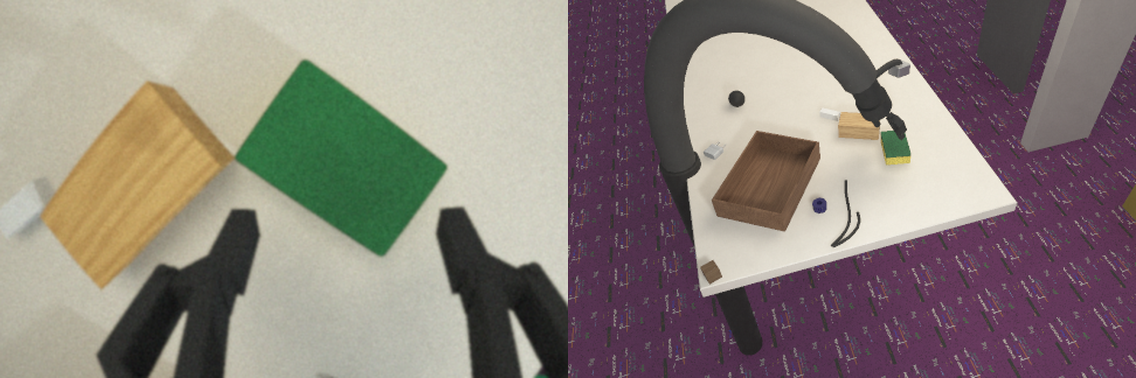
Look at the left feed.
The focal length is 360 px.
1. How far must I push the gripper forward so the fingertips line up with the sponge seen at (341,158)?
Approx. 0.045 metres.
